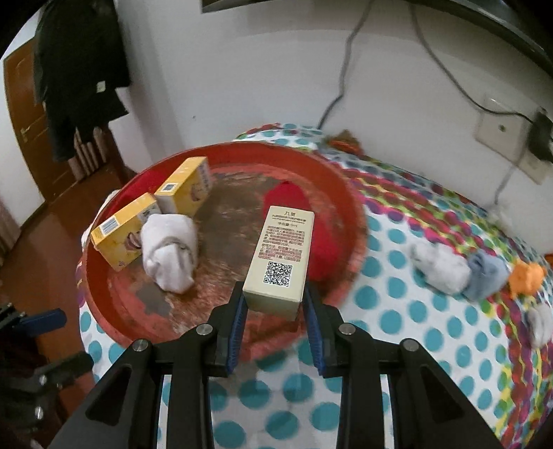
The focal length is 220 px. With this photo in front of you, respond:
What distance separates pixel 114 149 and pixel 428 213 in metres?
1.145

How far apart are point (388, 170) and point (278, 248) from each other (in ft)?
1.019

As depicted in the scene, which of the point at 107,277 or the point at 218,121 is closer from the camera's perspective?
the point at 107,277

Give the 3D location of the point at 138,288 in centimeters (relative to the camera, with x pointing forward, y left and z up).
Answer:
(18.5, 14.3, -6.5)

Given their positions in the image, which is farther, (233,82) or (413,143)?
(233,82)

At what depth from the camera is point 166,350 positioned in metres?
0.066

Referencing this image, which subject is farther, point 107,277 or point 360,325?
point 107,277

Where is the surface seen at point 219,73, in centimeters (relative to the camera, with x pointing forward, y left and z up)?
(45.3, 14.5, 39.6)

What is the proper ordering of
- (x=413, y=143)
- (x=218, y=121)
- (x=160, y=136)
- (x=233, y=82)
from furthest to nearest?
(x=160, y=136) → (x=218, y=121) → (x=233, y=82) → (x=413, y=143)

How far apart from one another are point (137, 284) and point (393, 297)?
0.258 metres

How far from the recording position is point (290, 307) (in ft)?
0.335

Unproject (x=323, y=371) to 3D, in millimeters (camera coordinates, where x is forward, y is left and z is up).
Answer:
(63, -17, -52)

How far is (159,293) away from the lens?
0.182 meters

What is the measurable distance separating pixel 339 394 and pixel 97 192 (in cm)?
223.9

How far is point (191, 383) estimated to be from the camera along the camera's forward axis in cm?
4.8

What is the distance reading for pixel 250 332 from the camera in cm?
15.9

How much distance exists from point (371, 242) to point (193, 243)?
18.7cm

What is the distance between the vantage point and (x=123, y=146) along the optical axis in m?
1.293

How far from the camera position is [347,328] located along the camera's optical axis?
76 mm

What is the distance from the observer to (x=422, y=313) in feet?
0.524

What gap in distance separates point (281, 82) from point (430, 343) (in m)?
0.492

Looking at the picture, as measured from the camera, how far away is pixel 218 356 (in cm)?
6.4

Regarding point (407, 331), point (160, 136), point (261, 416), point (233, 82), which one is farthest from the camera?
point (160, 136)
